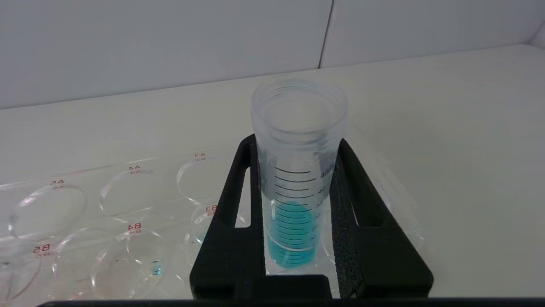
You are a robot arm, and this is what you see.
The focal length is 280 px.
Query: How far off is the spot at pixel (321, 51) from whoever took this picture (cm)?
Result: 33.7 cm from the camera.
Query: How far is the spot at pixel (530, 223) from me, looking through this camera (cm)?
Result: It's 22.7 cm away.
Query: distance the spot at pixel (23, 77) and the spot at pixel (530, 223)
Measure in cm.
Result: Roughly 47.8 cm in a straight line.
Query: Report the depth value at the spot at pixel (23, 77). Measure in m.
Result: I'd say 0.266 m.
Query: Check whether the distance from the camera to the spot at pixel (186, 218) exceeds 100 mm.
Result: yes
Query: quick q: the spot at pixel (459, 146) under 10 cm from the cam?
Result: no
